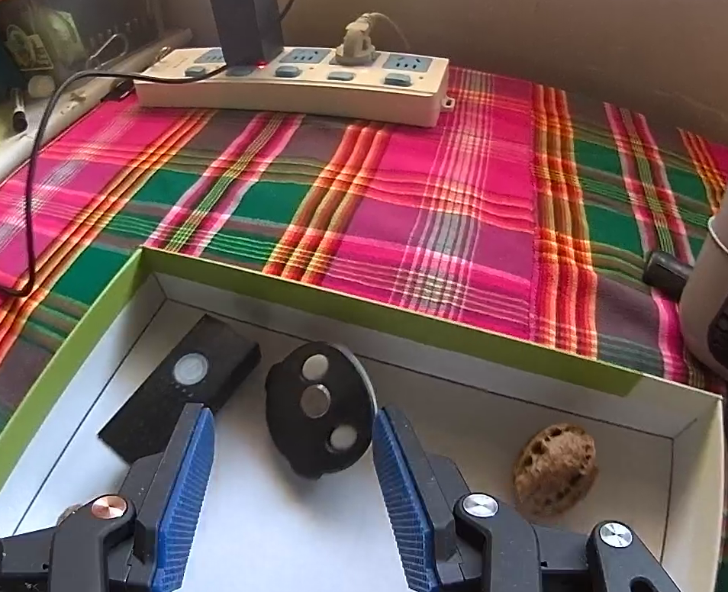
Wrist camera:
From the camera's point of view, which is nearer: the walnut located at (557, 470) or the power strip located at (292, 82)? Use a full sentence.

From the camera's viewpoint, the closer of the walnut located at (557, 470) and the power strip located at (292, 82) is the walnut.

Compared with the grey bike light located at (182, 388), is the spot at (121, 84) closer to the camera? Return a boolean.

false

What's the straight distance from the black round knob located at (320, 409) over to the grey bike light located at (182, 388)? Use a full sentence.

The distance from the black round knob located at (320, 409) to the grey bike light located at (182, 388) is 5.0 centimetres.

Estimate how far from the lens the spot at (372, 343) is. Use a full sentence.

From where the picture was taken, the spot at (372, 343) is about 17.6 centimetres away.

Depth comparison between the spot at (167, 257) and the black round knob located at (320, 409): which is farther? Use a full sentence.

Of the spot at (167, 257) and the black round knob located at (320, 409), the more distant from the viewpoint is the spot at (167, 257).

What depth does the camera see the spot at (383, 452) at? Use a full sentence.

The camera sees the spot at (383, 452) at a depth of 10.8 centimetres.

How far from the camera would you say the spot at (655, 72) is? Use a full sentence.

Along the camera's viewing axis, the spot at (655, 72) is 34.5 centimetres out.

